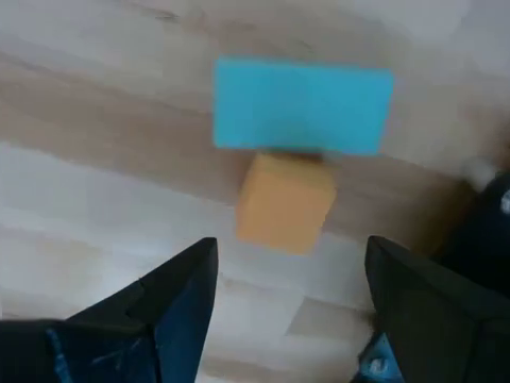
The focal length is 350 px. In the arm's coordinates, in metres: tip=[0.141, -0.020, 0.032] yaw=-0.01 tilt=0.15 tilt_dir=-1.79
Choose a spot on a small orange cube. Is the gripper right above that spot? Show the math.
Small orange cube: pixel (285, 200)
Where the gripper would land: (291, 218)
Offset right in the image ~ -0.002 m
Offset up in the image ~ 0.007 m
Image right, in the arm's axes = (cos(yaw), sin(yaw)) = (cos(-0.01), sin(-0.01)) = (1.000, -0.010)
Image up, in the arm's axes = (-sin(yaw), cos(yaw)) = (0.010, 1.000)
Move = offset right * image right + offset up * image up = -0.002 * (1.000, -0.010) + 0.007 * (0.010, 1.000) = (-0.002, 0.007) m
Target = tip + move = (0.141, -0.020) + (-0.002, 0.007) = (0.139, -0.013) m
Distance to move = sqrt((-0.002)**2 + 0.007**2) = 0.007 m
Lined up (within 0.02 m)? 0.007 < 0.02, so yes
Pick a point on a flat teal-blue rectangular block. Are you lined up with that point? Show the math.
Flat teal-blue rectangular block: pixel (301, 104)
Where the gripper would land: (291, 218)
Offset right in the image ~ 0.003 m
Offset up in the image ~ 0.037 m
Image right, in the arm's axes = (cos(yaw), sin(yaw)) = (cos(-0.01), sin(-0.01)) = (1.000, -0.010)
Image up, in the arm's axes = (-sin(yaw), cos(yaw)) = (0.010, 1.000)
Move = offset right * image right + offset up * image up = 0.003 * (1.000, -0.010) + 0.037 * (0.010, 1.000) = (0.003, 0.037) m
Target = tip + move = (0.141, -0.020) + (0.003, 0.037) = (0.144, 0.017) m
Distance to move = sqrt(0.003**2 + 0.037**2) = 0.037 m
Lined up (within 0.02 m)? 0.037 >= 0.02, so no
